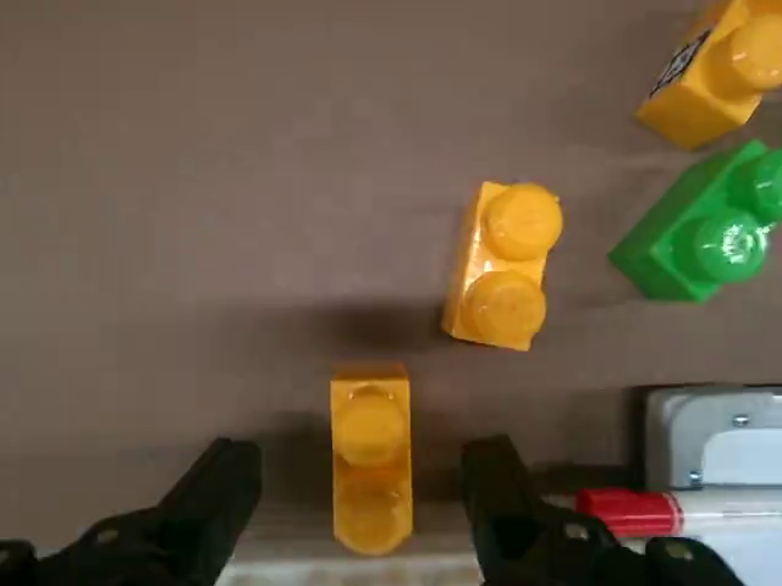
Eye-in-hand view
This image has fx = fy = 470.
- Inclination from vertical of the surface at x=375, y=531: 87 deg
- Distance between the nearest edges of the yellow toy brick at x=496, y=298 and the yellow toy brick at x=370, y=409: 2.3 cm
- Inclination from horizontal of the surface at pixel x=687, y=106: 89 deg
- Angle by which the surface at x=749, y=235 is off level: 3 deg
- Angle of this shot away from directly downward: 1 deg
